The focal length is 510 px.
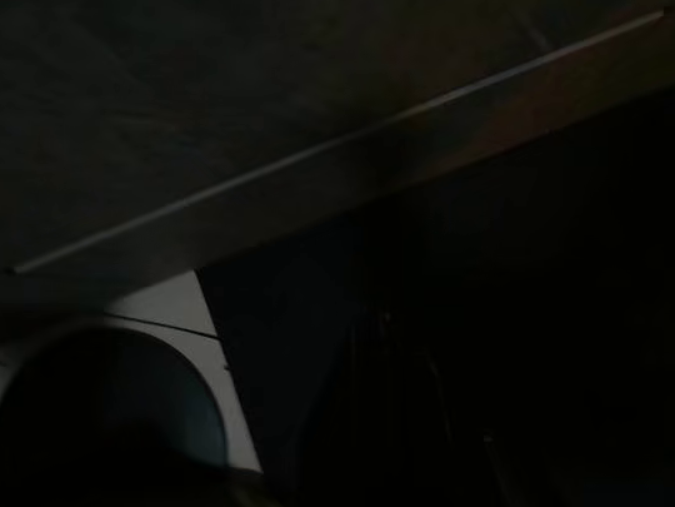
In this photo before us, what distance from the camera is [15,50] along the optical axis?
0.161 meters

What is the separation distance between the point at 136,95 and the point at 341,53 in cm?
9.3

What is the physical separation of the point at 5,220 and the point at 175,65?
0.154 meters

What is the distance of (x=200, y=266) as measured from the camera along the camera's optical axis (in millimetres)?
650

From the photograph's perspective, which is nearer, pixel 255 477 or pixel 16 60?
pixel 16 60

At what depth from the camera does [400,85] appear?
0.987ft

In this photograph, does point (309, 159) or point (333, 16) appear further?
point (309, 159)

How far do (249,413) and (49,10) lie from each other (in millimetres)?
572

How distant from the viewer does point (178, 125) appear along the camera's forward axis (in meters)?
0.246

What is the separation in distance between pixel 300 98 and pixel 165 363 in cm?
49.2

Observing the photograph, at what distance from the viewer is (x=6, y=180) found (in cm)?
23.8

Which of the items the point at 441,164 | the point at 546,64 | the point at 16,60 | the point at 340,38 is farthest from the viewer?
the point at 441,164

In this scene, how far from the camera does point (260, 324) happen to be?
65.9 centimetres

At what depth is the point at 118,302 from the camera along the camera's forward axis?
67.2cm

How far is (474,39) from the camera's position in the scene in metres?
0.274

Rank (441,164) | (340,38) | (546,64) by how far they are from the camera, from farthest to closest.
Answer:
(441,164) > (546,64) > (340,38)

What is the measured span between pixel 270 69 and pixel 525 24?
0.497 feet

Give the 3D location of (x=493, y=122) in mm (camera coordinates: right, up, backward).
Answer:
(146, 124, -475)

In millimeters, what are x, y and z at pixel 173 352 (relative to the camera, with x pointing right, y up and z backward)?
(-213, -128, -659)

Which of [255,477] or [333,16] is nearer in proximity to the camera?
[333,16]

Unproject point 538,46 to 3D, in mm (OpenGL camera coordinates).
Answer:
(128, 132, -321)

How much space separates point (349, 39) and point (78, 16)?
113 mm

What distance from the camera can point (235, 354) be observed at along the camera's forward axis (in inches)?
25.90
